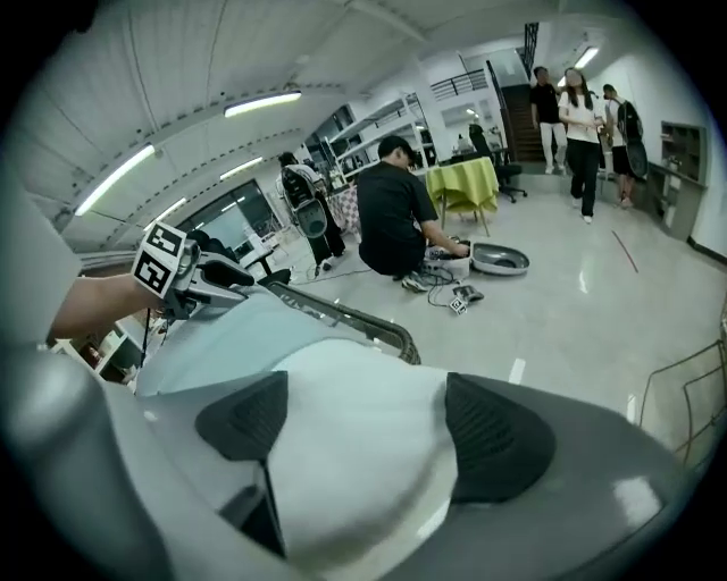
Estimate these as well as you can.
Estimate depth: pixel [457, 261].
A: 106.7cm
B: 164.4cm
A
Please tell me the depth of pixel [384, 314] as seen from the camera.
A: 177.0cm
B: 120.9cm
B
For this photo, is pixel [356, 215] or pixel [381, 262] closer to the camera?
A: pixel [356, 215]
B: pixel [381, 262]
B
What is the distance between the camera and pixel [451, 334]?
A: 28.4cm
B: 49.9cm
C: 16.1cm
D: 87.8cm
D
